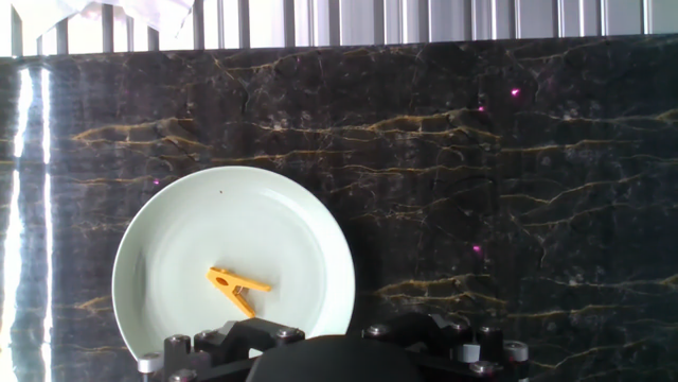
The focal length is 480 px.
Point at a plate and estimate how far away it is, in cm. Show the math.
Pixel: (234, 219)
Edges: (113, 270), (346, 242)
Size in the image = √((346 − 113)² + (270 − 242)²) = 235 px
Physical size ≈ 19.0 cm
Depth = focal length × physical size ÷ size in the image = 480 × 19.0 ÷ 235 = 38.8 cm
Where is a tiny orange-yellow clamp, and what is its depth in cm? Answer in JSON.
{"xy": [229, 282], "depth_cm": 40.8}
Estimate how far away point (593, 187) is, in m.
0.43
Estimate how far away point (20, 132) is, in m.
0.42
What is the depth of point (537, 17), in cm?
43.0
